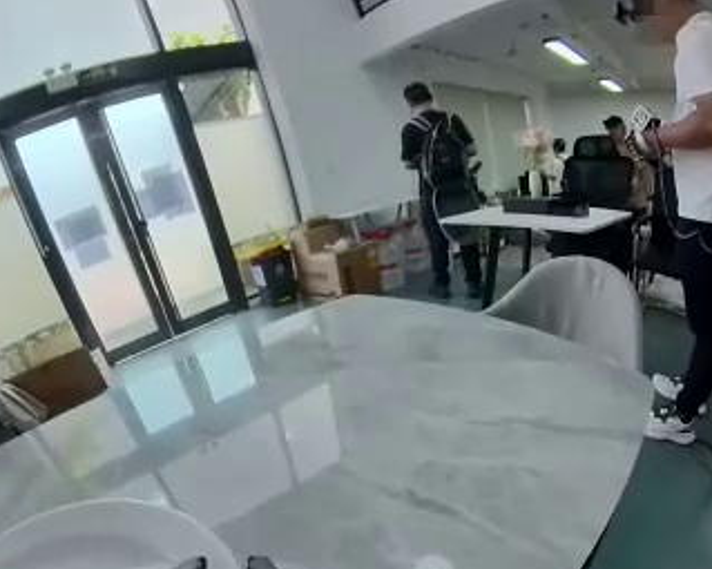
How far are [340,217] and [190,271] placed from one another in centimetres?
153.3

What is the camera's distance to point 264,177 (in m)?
3.584

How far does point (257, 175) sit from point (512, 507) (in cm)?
371.8

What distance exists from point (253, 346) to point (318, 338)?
12.7cm

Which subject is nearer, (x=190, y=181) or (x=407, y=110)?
(x=190, y=181)

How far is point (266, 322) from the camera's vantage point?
2.986 meters

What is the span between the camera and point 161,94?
9.282ft

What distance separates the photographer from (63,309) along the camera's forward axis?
2.258 meters

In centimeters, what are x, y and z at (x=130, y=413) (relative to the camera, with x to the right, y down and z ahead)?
(-35.5, 19.4, 42.8)

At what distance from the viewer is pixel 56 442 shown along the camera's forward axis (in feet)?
1.165

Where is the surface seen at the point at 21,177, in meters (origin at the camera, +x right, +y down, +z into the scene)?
(-2.606, -1.170, 2.014)

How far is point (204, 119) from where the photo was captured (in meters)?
3.149

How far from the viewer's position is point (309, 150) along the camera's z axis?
3.562 metres

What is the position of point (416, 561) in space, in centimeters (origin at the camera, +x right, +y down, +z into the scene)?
(5.8, 18.6, 19.5)

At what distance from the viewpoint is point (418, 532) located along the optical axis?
0.220 m

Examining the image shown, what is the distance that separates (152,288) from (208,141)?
5.144ft

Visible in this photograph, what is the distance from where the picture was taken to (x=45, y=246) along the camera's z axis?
2162 millimetres

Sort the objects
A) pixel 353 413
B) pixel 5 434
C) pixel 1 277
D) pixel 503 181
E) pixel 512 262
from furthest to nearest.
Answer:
pixel 503 181 → pixel 512 262 → pixel 1 277 → pixel 5 434 → pixel 353 413

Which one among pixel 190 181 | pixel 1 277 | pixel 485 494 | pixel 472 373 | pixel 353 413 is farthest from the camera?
pixel 190 181

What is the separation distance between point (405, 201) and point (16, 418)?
4.162m

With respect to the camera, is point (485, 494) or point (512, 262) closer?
point (485, 494)

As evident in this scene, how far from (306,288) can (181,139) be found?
1.864 meters

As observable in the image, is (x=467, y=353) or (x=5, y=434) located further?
(x=5, y=434)
